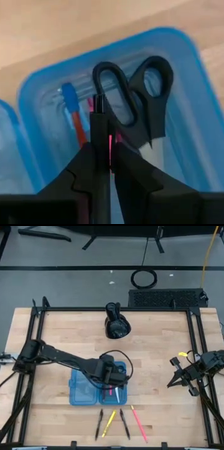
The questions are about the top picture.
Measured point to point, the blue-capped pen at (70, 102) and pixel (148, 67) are 3 inches apart.
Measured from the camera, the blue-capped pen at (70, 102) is 7 inches away.
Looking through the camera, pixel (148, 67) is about 7 inches away.
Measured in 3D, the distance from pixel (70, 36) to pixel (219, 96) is 6 inches.
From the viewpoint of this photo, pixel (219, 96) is 8 inches away.
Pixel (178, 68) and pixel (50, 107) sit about 5 inches from each other.
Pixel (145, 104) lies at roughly 7 inches from the camera.
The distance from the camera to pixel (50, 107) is 7 inches.
